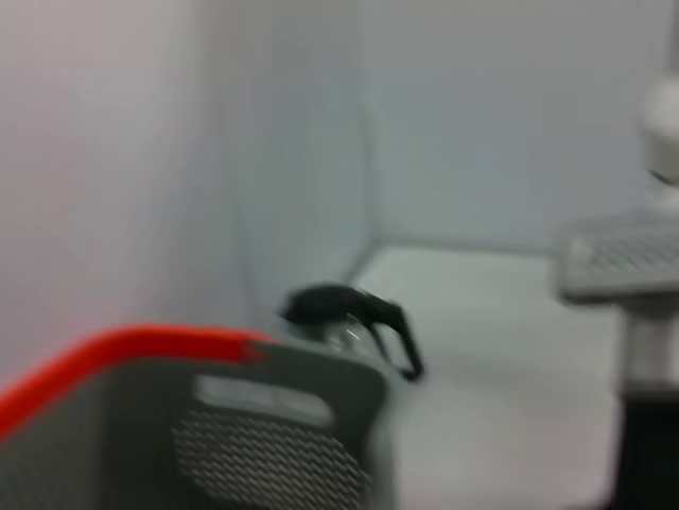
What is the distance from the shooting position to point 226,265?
61.5 centimetres

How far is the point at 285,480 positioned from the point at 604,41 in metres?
0.629

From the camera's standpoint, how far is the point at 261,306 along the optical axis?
682 millimetres

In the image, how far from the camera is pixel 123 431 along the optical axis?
497 mm

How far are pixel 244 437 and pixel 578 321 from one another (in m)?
0.446

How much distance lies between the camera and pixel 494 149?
0.885m

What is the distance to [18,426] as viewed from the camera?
0.425 m

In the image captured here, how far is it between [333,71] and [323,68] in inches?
1.23

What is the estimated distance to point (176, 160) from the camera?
0.536 meters

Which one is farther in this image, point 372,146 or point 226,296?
point 372,146

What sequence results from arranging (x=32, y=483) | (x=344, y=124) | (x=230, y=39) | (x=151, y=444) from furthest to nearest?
(x=344, y=124) → (x=230, y=39) → (x=151, y=444) → (x=32, y=483)

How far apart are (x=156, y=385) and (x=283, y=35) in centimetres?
37.9

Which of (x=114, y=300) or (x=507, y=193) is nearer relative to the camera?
(x=114, y=300)

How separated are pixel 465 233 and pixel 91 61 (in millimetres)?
629

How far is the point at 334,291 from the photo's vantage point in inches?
25.70

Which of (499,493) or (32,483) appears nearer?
(32,483)

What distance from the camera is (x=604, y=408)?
0.620m

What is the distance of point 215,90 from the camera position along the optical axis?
57.2cm

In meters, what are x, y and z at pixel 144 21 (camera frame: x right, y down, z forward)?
(-0.140, -0.178, 0.489)

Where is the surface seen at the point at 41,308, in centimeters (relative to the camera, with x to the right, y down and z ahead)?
(-19.5, 3.3, 43.9)

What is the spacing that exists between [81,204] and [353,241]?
48.1 centimetres

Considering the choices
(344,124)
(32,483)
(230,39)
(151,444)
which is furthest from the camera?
(344,124)

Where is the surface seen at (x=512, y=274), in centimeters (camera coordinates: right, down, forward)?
(24.4, 2.1, 87.6)
